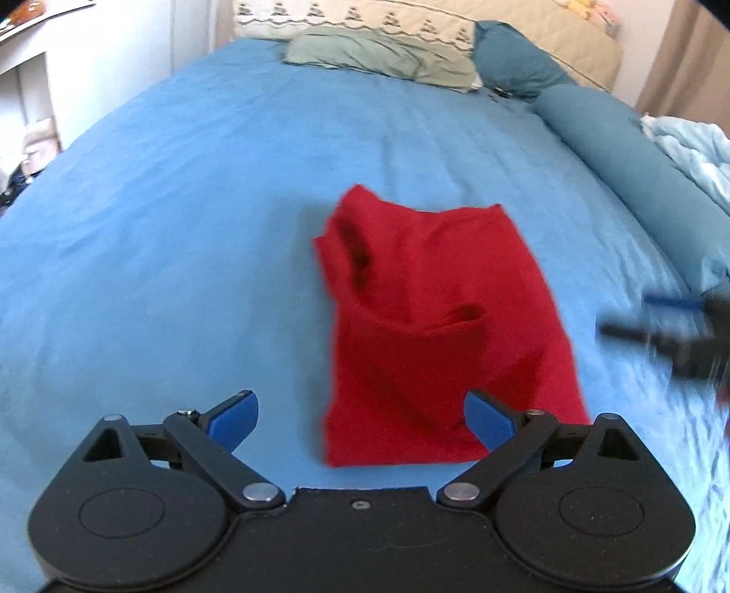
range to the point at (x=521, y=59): 94.3 centimetres
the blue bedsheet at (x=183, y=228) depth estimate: 30.2 centimetres
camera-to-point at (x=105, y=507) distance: 4.4 centimetres
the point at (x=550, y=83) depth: 96.9 centimetres
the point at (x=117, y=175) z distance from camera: 34.0 centimetres
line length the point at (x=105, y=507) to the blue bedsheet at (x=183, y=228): 31.8 centimetres
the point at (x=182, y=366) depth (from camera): 21.8 centimetres
